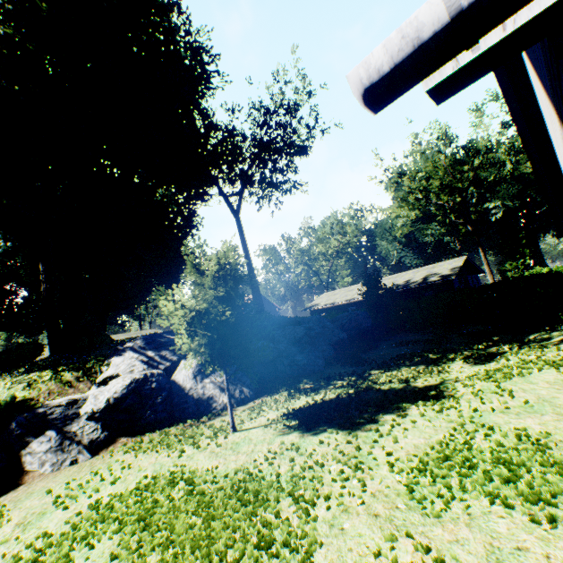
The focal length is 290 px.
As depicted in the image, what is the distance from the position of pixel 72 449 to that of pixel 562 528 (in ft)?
31.3

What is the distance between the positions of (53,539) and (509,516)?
601 centimetres

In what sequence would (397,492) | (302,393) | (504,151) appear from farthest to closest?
(504,151)
(302,393)
(397,492)

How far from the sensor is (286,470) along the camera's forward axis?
4.91 meters

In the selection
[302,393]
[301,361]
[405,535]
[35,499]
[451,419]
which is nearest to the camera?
[405,535]

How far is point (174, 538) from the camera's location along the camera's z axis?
3695 mm

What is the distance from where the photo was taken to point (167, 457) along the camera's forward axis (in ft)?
21.2

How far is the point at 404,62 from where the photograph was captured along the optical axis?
1116mm

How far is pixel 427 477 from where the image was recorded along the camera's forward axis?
12.9 feet

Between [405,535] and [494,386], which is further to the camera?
[494,386]

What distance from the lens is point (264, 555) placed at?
319 centimetres

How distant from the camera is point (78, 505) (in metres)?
5.12

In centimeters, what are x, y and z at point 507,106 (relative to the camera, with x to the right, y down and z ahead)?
(522, -401, 658)

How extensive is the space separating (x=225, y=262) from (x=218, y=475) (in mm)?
4447

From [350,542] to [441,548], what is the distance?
2.97 feet

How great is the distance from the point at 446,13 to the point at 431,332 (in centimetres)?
1954

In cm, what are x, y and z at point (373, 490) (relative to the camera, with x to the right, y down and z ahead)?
(125, 285, 391)

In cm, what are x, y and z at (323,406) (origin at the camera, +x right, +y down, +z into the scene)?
(114, 340, 776)

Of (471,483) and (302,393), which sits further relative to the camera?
(302,393)

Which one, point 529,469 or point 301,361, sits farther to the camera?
point 301,361

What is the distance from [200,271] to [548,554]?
732 cm

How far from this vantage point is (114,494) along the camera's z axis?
5.25 metres

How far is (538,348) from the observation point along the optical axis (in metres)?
8.21
